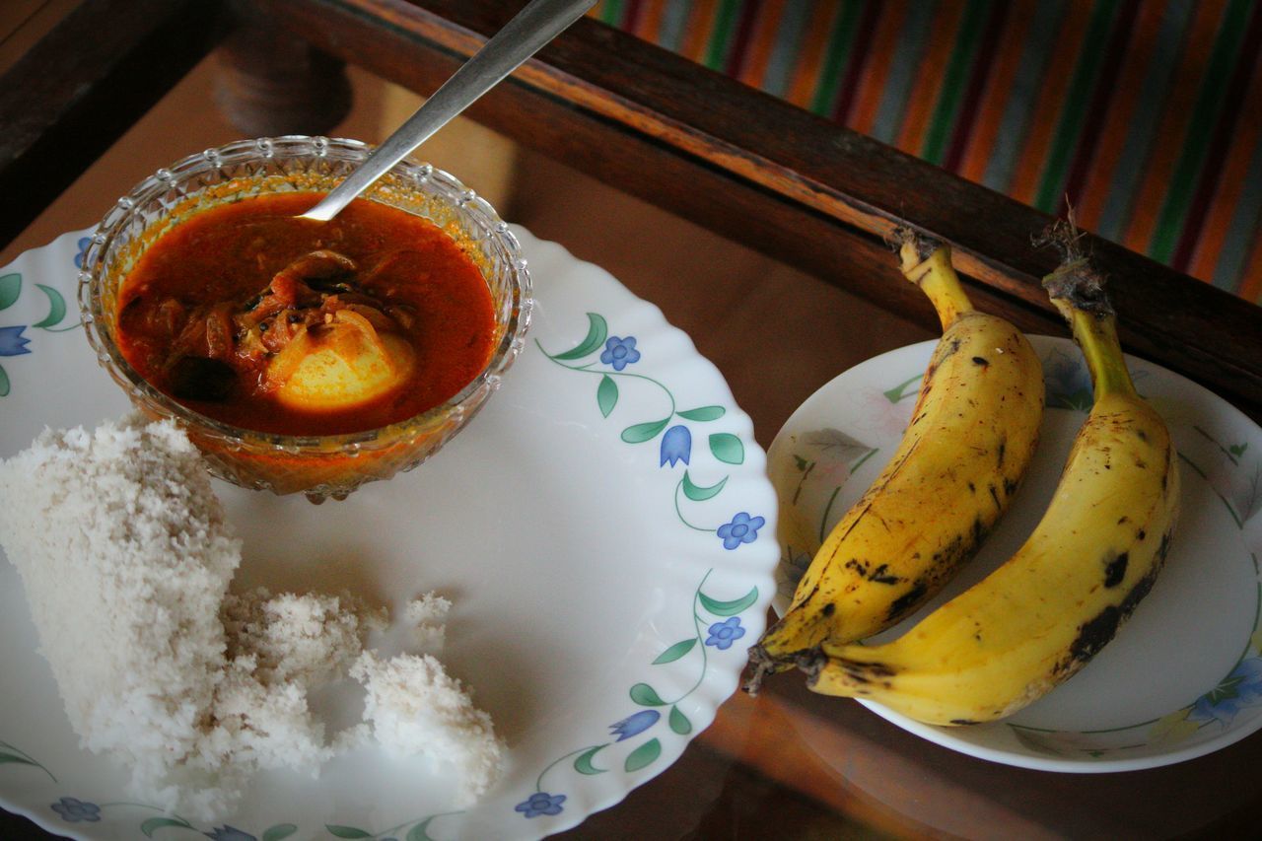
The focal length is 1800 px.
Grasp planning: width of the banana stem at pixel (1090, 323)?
0.012 meters
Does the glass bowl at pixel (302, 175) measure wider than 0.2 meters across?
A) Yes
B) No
B) No
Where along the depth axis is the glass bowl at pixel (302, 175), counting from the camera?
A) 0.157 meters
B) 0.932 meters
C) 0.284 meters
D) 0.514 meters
D) 0.514 meters
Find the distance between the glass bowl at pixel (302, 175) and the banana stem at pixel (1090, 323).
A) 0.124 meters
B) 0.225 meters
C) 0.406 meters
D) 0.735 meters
B) 0.225 meters
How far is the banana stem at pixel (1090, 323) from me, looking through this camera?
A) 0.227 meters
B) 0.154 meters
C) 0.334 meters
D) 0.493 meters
D) 0.493 meters
